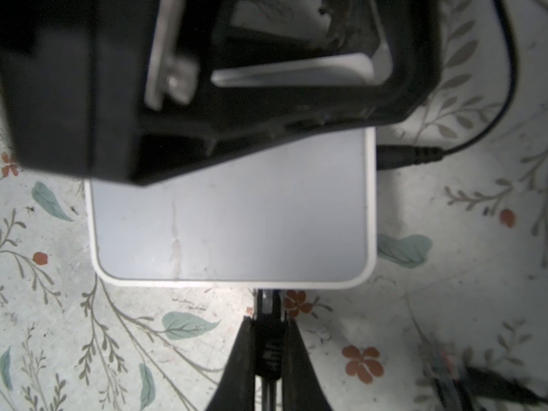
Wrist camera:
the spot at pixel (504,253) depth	87 millimeters.
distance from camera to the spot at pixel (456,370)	81 millimeters.
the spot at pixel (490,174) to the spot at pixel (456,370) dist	66 millimeters.
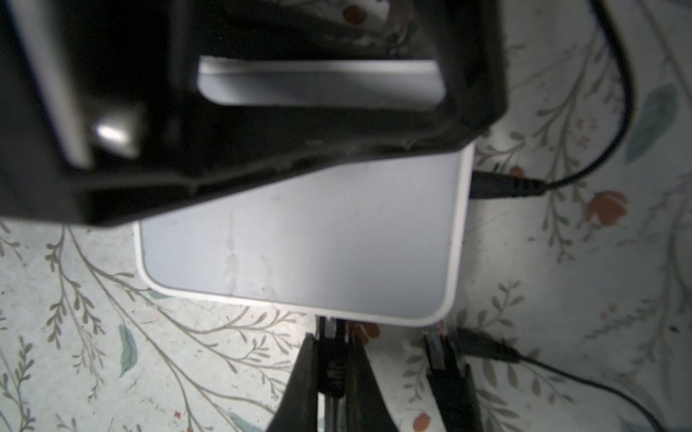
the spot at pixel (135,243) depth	87 millimeters.
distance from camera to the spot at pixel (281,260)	79 millimeters.
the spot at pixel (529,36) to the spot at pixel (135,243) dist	148 millimeters.
